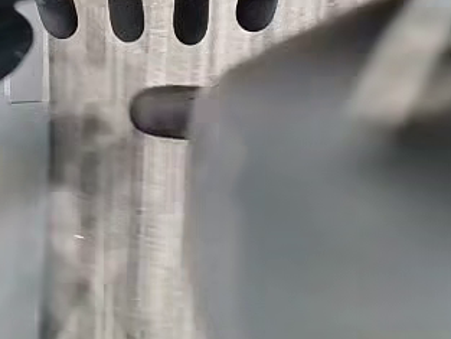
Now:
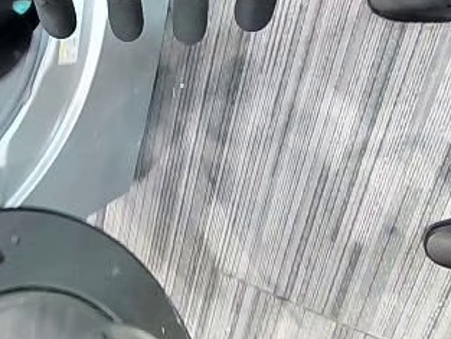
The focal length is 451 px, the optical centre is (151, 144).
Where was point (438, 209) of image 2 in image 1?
hidden
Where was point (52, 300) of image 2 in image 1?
out of view
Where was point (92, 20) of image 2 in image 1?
out of view
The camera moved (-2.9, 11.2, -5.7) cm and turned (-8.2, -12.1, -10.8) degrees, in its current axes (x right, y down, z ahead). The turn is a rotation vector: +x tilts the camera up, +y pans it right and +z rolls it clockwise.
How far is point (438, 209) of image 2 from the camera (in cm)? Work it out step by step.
Same point in image 1: hidden, so can't triangulate
Estimated depth ≈ 55.0 cm
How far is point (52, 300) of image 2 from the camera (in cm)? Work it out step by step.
Same point in image 1: out of view, so can't triangulate
Estimated depth ≈ 39.4 cm
